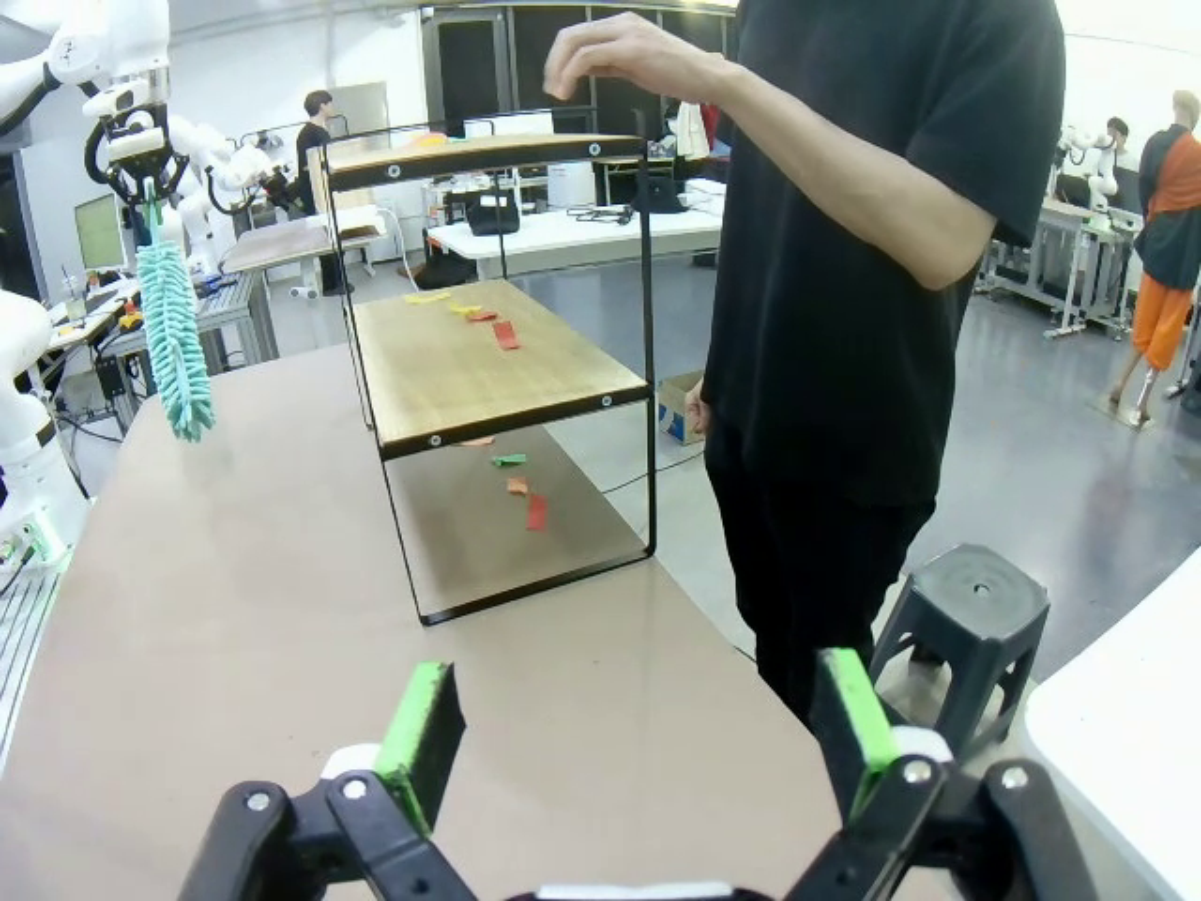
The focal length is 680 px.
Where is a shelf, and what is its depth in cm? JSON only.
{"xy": [509, 385], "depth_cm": 52.0}
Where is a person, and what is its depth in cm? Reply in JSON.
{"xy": [864, 282], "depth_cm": 53.3}
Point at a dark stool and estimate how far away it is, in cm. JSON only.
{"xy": [967, 609], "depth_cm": 106.1}
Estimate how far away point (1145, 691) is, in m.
0.379
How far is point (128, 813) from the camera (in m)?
0.344
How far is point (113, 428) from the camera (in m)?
2.165
